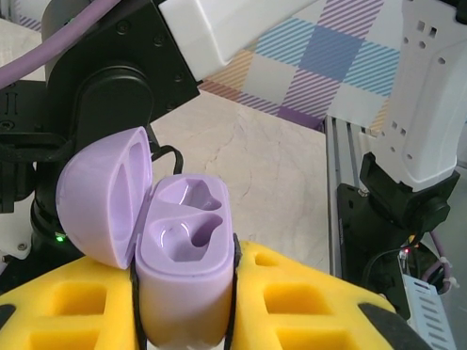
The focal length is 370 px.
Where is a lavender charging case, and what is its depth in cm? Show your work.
Pixel: (174, 225)
Edges: (93, 143), (229, 316)
Size in pixels = √((229 - 93)² + (316 - 143)²) = 220 px
Actual size ≈ 4.5 cm
Distance = focal length · actual size / size in pixels = 370 · 4.5 / 220 = 7.6 cm
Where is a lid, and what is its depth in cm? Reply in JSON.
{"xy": [104, 187], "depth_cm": 6.7}
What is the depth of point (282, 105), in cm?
76.3
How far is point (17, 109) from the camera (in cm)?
19.1
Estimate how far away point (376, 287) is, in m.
0.413
